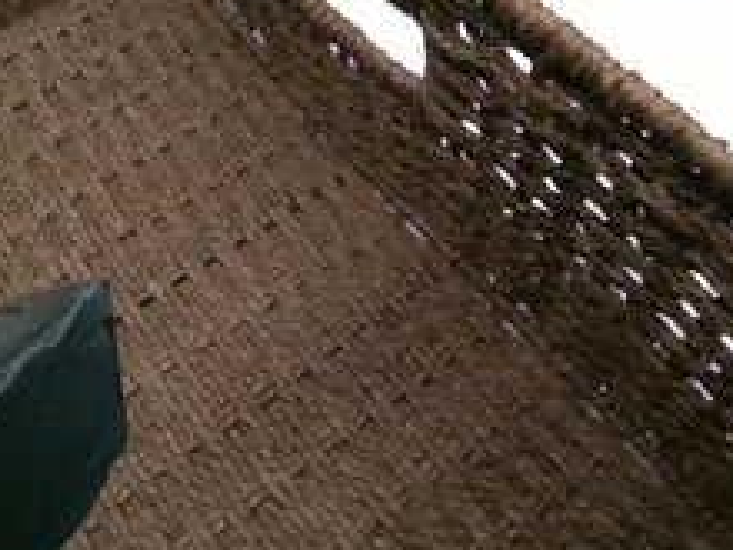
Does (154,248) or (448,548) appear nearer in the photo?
(448,548)

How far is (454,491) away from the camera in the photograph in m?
0.21

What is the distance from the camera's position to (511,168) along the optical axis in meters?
0.17

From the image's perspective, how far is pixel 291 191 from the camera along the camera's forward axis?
26.0 centimetres

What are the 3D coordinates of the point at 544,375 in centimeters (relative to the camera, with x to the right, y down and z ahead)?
(5.6, 3.1, 22.2)

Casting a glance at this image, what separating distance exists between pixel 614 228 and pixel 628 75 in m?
0.04

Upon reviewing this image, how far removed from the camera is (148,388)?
23.0 cm

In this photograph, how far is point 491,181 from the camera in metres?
0.19

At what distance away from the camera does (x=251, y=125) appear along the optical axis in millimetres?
275

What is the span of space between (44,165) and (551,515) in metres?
0.21

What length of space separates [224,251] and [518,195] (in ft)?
0.37

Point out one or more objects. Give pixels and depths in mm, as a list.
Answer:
- basket wall (648, 195): 135 mm

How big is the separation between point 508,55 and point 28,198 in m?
0.19

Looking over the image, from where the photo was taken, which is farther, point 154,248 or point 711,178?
point 154,248

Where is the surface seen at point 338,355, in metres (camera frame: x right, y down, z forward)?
(-0.009, 0.025, 0.231)

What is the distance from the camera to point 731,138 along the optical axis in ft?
0.85

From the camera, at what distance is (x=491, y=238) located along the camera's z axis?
0.694ft

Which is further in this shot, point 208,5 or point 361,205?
point 208,5
